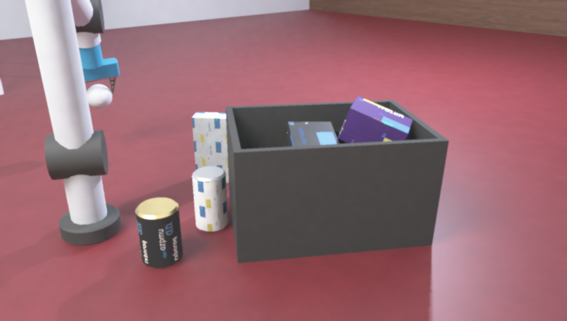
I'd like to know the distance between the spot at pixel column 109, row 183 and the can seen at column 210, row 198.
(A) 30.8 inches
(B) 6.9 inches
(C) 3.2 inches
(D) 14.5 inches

D

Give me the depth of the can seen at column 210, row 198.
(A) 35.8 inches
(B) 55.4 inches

A

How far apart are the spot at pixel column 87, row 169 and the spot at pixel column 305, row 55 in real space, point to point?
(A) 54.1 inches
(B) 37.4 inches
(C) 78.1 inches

C

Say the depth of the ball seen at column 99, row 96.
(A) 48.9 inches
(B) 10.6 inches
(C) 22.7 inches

A

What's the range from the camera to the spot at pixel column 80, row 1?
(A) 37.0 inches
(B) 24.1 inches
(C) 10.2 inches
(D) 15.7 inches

A

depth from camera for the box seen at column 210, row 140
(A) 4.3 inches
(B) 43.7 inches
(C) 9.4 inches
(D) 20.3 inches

B

